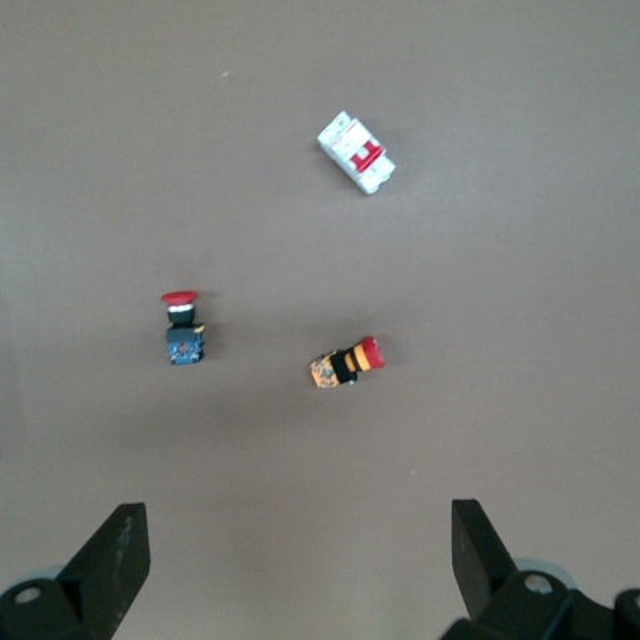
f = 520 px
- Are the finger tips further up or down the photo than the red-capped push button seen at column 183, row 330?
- down
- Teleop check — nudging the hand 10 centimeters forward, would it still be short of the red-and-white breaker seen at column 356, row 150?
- yes
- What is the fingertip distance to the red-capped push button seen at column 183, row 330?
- 43 centimeters
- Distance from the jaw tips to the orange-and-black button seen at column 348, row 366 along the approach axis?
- 40 centimeters
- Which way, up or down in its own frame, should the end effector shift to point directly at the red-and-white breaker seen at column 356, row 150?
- up
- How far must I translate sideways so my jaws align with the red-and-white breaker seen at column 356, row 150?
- right 4 centimeters
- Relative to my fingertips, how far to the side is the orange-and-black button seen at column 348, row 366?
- right 3 centimeters
